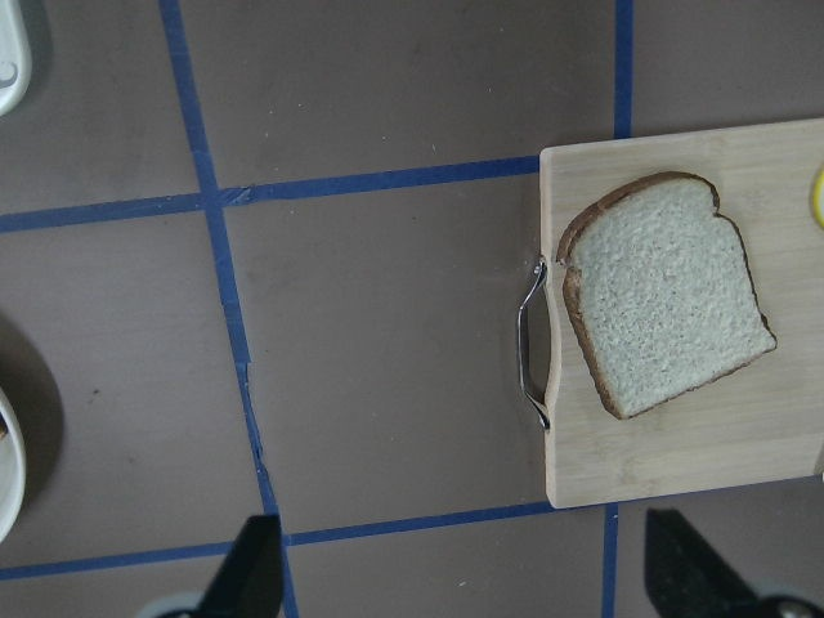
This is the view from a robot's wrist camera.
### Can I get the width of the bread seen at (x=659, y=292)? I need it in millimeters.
105 mm

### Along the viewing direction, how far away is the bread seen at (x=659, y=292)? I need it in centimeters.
34.8 cm

